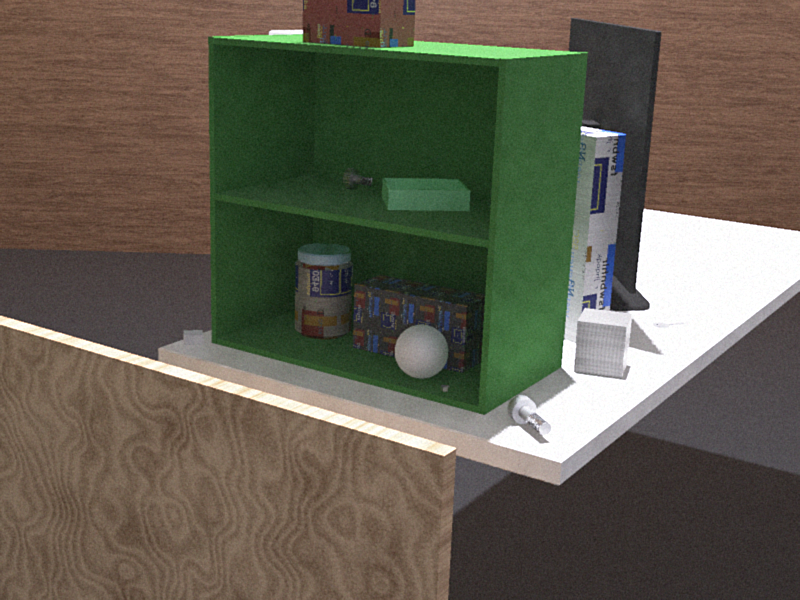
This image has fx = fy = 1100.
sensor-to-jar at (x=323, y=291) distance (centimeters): 148
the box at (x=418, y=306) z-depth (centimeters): 141
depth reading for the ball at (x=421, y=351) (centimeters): 133
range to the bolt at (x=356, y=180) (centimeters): 149
